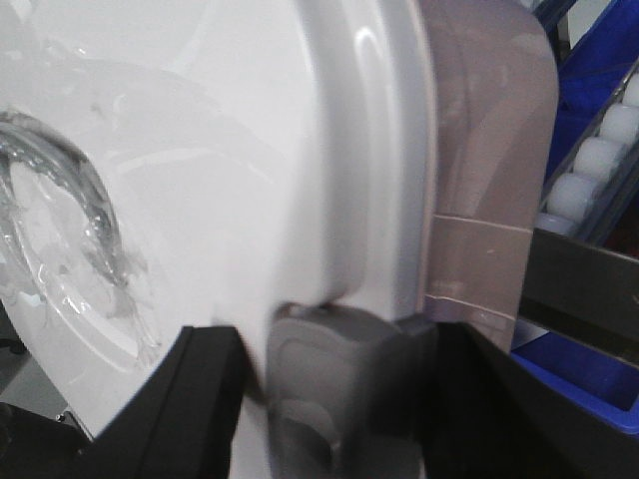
### With point (499, 35) as zero, what's the depth of point (44, 155)? Answer in inches.
1.8

### What's the depth of point (531, 146) in this frame? Answer in inches.
4.1

### Next, the distance between point (389, 270) and point (413, 300). Answer in inches.
0.3

### Give me the depth of point (272, 437). Answer in inches.
4.1

### What's the straight distance from point (365, 425) over to point (272, 437)? Answer in inches.
1.1

### Where along the depth axis is point (389, 270), counting from the camera? Answer in inches.
3.4

### Compute the depth of point (365, 425) in camera coordinates. Answer in inches.
3.4

### What's the z-distance of point (413, 300) from the camera? Answer in inches.
3.5

